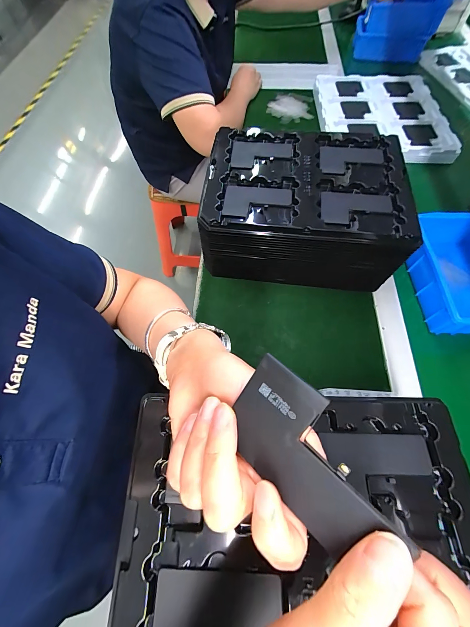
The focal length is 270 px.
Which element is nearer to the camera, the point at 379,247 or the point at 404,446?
the point at 404,446

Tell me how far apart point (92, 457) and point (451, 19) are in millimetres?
1434

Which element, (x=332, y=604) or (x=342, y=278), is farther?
(x=342, y=278)

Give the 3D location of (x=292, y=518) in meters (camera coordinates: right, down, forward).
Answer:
(0.029, 0.103, 0.138)

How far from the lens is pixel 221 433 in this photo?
0.474 feet

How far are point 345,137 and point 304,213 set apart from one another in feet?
0.609

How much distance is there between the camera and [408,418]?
0.258 m

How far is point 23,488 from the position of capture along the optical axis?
0.182 meters

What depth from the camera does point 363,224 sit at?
354 mm

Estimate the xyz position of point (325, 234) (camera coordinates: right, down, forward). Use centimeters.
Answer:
(11.9, -10.5, 35.2)

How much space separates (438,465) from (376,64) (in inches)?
44.90

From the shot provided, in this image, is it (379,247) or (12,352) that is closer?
(12,352)

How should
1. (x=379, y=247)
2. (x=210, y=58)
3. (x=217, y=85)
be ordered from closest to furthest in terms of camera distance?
1. (x=379, y=247)
2. (x=210, y=58)
3. (x=217, y=85)

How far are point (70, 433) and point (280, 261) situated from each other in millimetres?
334

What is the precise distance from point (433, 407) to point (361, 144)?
0.392 metres

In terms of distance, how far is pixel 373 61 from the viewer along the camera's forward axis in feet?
2.749

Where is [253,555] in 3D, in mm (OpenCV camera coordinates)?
(14, 191, 218)

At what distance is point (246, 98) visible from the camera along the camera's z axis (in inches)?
26.56

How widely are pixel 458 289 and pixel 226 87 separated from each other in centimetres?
76.1

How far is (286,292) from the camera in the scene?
458mm

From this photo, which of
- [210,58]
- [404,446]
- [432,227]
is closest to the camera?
[404,446]

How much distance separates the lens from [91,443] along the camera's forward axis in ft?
0.770

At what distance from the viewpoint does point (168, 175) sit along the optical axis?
811mm
